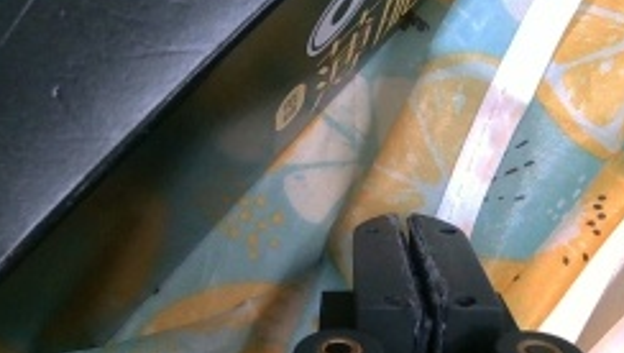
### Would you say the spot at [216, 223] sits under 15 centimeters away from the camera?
yes

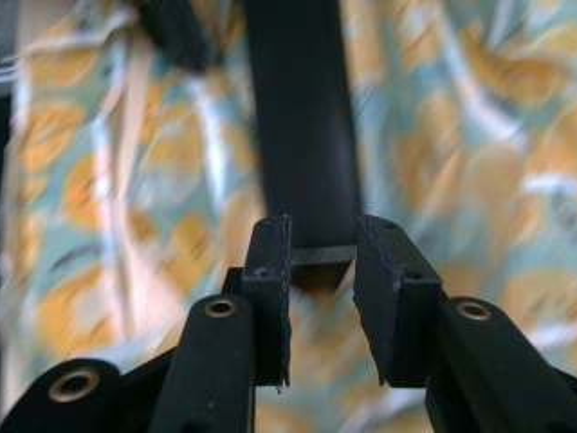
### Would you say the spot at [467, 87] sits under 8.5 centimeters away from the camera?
no

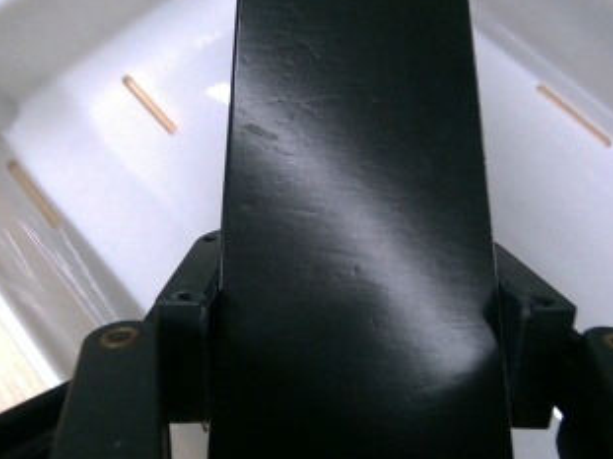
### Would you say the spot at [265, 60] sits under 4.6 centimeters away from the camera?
no

